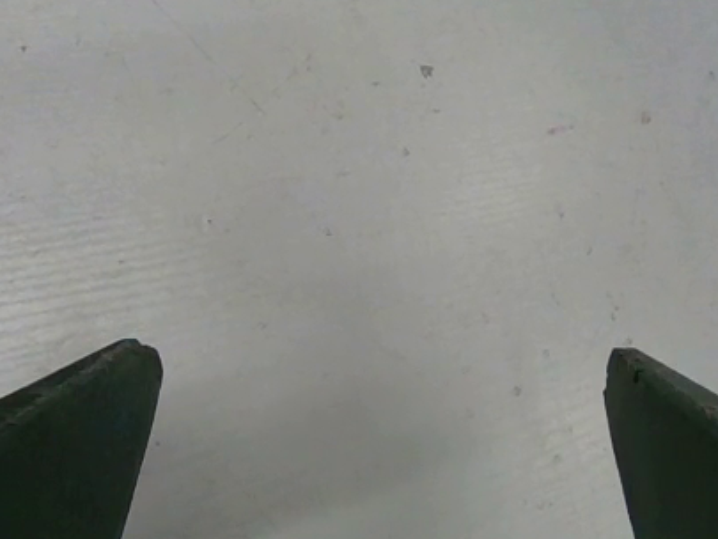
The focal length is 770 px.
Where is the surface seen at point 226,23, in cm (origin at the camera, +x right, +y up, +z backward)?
(-4.1, 7.7, -24.5)

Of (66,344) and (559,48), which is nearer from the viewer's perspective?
(66,344)

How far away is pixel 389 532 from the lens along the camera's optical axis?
0.237 metres

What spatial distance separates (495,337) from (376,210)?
5.9cm

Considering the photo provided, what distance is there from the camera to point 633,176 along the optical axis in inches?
11.38

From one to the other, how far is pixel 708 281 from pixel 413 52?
0.145 m

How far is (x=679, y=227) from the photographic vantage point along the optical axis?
293 millimetres

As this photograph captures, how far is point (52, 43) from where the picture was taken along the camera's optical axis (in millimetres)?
227

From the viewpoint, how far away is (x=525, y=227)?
0.270 meters

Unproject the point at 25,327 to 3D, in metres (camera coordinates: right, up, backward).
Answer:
(-0.090, -0.016, -0.213)

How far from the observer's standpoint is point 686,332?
0.287 meters

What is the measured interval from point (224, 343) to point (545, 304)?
11.2 cm

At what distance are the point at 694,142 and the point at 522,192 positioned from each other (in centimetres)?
8.6

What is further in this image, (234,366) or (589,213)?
(589,213)

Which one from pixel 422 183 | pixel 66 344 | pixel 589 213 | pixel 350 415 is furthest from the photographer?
pixel 589 213

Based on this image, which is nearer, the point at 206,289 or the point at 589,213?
the point at 206,289

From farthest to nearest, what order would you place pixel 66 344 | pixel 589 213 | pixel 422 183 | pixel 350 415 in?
pixel 589 213, pixel 422 183, pixel 350 415, pixel 66 344

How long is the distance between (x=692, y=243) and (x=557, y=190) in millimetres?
64

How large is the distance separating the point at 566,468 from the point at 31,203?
0.621 ft

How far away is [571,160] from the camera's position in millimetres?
281

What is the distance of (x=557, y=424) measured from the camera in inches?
10.32

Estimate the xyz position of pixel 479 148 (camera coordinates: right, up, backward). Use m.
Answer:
(0.043, 0.043, -0.268)

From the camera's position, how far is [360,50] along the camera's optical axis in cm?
25.9
